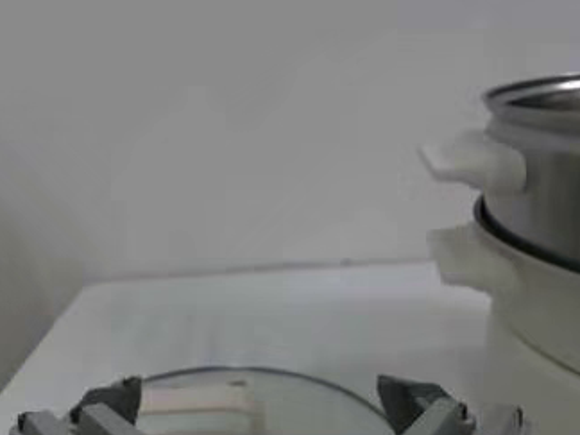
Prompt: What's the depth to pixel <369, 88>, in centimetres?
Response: about 66.7 cm

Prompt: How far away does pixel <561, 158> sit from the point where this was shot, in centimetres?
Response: about 29.0 cm

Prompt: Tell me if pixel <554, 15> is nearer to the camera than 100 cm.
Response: yes

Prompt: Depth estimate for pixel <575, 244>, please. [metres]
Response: about 0.290 m

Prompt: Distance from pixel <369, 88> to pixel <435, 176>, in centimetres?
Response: about 35.4 cm

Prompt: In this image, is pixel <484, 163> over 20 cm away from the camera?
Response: yes

